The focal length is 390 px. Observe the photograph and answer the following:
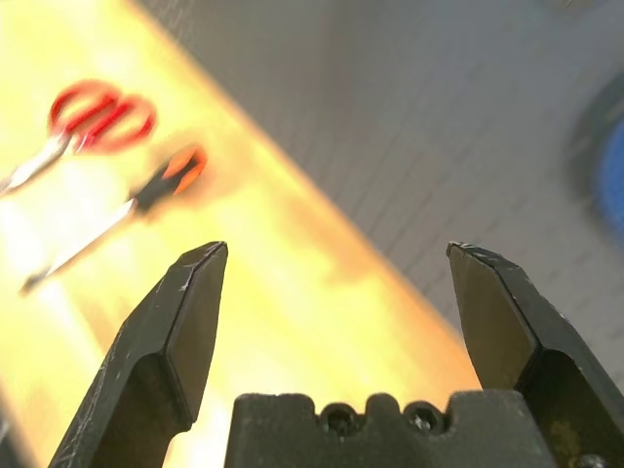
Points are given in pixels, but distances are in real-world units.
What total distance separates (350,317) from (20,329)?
236 millimetres

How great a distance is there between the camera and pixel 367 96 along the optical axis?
303 millimetres

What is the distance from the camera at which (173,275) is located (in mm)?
98

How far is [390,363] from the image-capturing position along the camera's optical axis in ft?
1.009

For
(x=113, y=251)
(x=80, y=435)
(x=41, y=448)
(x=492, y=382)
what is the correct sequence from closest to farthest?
(x=80, y=435)
(x=492, y=382)
(x=41, y=448)
(x=113, y=251)

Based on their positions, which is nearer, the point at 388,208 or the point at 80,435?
the point at 80,435

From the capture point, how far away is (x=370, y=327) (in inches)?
12.70

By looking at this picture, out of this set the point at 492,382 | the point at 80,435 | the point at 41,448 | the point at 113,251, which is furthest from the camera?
the point at 113,251

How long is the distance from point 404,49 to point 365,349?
224 mm

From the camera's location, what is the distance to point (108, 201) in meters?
0.330

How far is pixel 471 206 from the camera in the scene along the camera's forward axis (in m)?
0.277

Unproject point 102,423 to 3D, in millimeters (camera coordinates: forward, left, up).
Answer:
(62, 33, -31)

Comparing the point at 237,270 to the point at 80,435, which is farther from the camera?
the point at 237,270

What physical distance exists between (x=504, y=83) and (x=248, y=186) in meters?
0.237

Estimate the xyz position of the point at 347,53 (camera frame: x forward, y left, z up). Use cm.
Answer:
(30.0, -3.1, 13.8)

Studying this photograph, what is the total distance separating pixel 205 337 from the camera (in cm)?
10.0

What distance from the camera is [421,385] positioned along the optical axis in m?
0.303

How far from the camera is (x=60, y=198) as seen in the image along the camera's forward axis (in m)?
0.319

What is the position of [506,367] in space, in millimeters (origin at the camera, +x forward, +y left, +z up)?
(89, -46, -31)

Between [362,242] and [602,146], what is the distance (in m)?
0.207

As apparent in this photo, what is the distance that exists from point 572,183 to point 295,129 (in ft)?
0.788

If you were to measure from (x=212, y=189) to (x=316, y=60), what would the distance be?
0.149 metres
